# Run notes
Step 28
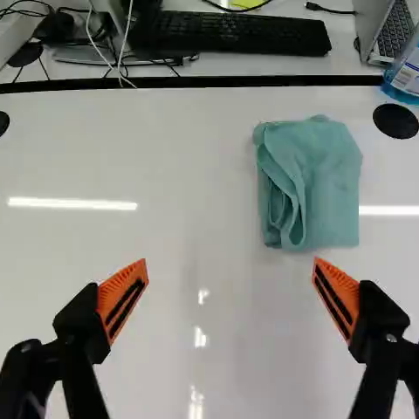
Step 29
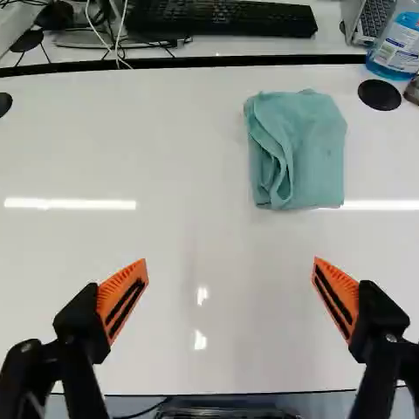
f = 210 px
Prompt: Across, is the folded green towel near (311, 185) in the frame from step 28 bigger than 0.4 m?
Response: no

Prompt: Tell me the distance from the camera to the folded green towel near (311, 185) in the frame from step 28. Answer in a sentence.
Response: I'd say 0.337 m.

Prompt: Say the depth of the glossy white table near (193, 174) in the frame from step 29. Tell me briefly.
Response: Estimated at 0.371 m.

